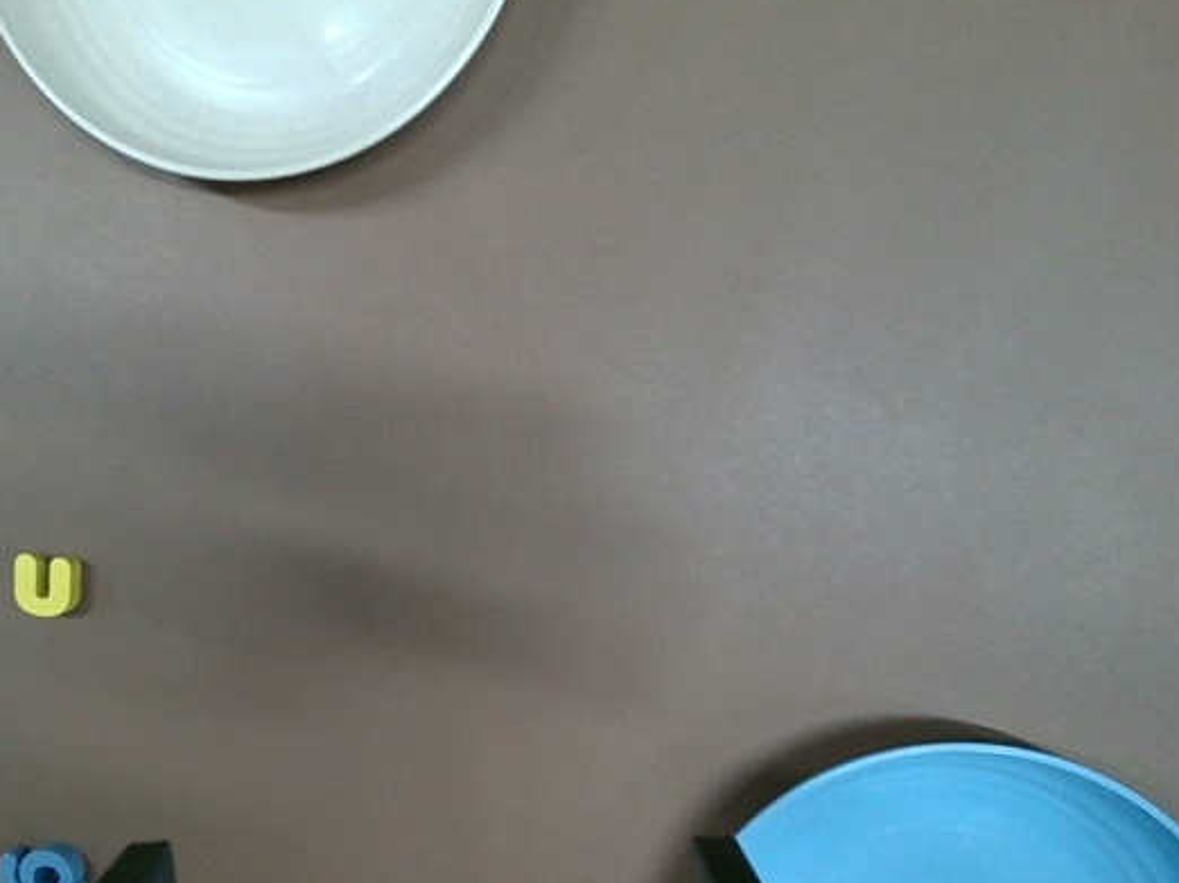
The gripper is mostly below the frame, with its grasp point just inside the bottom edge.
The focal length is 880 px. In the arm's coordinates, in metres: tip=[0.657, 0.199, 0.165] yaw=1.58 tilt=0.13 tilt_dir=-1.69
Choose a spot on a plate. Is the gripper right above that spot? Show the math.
Plate: pixel (208, 82)
Where the gripper would land: (516, 646)
Error right in the picture ≈ -0.108 m
Error up in the picture ≈ 0.207 m
Picture right, in the arm's axes = (cos(yaw), sin(yaw)) = (cos(1.58), sin(1.58)) = (-0.009, 1.000)
Picture up, in the arm's axes = (-sin(yaw), cos(yaw)) = (-1.000, -0.009)
Move = error right * picture right + error up * picture up = -0.108 * (-0.009, 1.000) + 0.207 * (-1.000, -0.009) = (-0.206, -0.110) m
New position = tip + move = (0.657, 0.199) + (-0.206, -0.110) = (0.451, 0.089) m
Length of the move = sqrt((-0.206)^2 + (-0.110)^2) = 0.234 m
Lined up (within 0.02 m)? 0.234 >= 0.02, so no
